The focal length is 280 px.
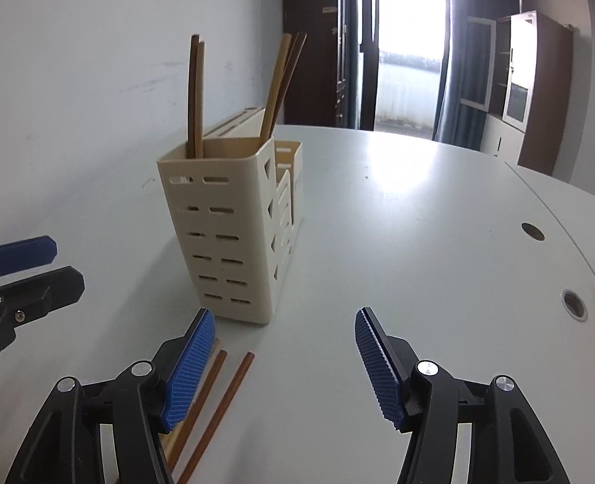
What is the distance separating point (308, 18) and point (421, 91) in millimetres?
1494

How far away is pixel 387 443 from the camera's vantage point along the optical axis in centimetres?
16.5

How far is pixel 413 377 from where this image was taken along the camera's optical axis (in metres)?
0.07

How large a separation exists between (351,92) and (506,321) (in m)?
2.68

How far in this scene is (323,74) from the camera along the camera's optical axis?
68.20 inches

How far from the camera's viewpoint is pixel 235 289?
0.733 ft

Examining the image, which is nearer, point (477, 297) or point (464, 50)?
point (477, 297)

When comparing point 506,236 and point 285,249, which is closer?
point 285,249

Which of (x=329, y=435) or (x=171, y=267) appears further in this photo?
(x=171, y=267)

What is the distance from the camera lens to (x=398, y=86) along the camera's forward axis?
7.987 feet

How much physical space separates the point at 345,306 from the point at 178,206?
0.613ft

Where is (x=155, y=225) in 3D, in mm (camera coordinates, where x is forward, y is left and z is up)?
(399, 224, 27)

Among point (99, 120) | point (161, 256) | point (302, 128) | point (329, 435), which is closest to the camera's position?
point (329, 435)

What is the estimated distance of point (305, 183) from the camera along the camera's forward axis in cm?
50.3

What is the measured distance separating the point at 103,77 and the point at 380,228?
0.80 metres

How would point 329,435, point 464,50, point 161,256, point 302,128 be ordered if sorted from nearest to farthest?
1. point 329,435
2. point 161,256
3. point 302,128
4. point 464,50

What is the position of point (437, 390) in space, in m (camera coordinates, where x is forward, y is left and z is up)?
(0.064, -0.040, -0.042)

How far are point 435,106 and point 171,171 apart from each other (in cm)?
304.6

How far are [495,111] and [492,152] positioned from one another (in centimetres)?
38.4

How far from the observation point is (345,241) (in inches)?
14.45

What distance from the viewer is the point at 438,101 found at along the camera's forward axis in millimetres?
2311

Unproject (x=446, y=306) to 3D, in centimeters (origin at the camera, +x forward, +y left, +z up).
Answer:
(27.3, -16.6, -7.0)

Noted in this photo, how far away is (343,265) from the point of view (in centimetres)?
32.9
